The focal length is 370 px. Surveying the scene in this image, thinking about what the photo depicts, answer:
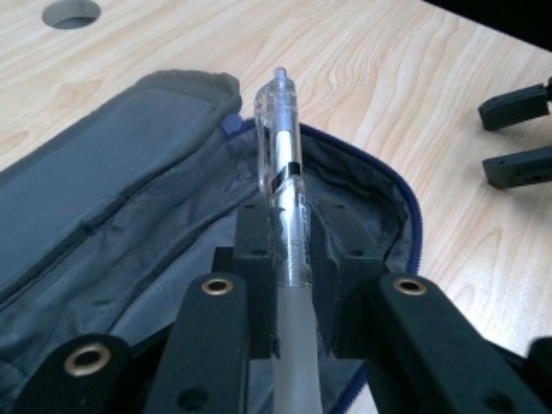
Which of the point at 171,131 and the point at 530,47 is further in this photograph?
the point at 530,47

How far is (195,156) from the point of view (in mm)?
199

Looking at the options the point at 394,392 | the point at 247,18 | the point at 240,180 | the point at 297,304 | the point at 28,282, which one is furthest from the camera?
the point at 247,18

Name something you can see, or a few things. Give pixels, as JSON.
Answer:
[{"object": "clear plastic ballpoint pen", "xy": [280, 185]}]

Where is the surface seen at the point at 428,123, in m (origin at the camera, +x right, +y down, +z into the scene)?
(0.115, -0.063, 0.290)

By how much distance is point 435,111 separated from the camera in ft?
0.979

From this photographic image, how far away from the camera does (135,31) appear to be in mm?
320

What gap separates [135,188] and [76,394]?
0.140 meters

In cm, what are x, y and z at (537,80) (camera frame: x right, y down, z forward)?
(22.5, -11.0, 33.5)

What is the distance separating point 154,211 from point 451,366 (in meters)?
0.163

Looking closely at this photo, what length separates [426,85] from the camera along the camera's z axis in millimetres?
315

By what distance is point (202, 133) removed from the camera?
201 mm

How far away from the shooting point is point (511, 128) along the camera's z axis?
296mm

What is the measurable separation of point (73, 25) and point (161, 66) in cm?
9.9

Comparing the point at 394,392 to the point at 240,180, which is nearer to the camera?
the point at 394,392

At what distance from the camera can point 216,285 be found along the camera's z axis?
0.072 meters

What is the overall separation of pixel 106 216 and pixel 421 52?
30.6cm

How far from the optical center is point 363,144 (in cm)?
27.0
